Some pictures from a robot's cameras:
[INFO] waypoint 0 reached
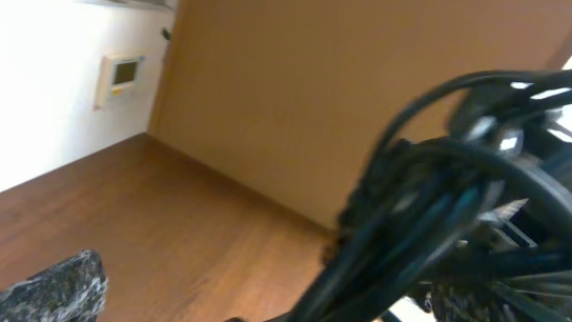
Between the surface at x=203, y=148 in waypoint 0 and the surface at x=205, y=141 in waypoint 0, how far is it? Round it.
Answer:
1 in.
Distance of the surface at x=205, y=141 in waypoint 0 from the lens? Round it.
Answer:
39 in.
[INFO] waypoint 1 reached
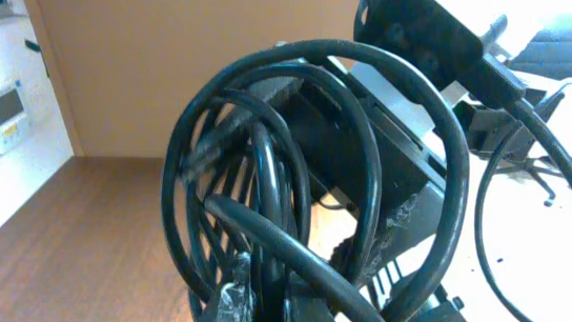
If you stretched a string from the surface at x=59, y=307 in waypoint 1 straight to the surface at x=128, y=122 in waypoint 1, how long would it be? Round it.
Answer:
20 in.
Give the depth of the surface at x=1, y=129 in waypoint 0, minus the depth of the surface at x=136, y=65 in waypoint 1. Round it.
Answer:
-10 in.
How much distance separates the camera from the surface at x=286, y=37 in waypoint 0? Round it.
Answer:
33 in.
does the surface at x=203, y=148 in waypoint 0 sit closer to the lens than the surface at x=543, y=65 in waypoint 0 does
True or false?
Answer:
False.
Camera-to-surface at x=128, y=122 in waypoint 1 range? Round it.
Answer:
35 in.
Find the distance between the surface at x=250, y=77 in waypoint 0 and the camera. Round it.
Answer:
36 in.
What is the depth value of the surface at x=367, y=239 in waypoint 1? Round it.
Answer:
4 in.
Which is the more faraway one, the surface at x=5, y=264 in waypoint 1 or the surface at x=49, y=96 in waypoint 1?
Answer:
The surface at x=49, y=96 in waypoint 1.
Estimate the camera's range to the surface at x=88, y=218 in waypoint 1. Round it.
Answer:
29 in.
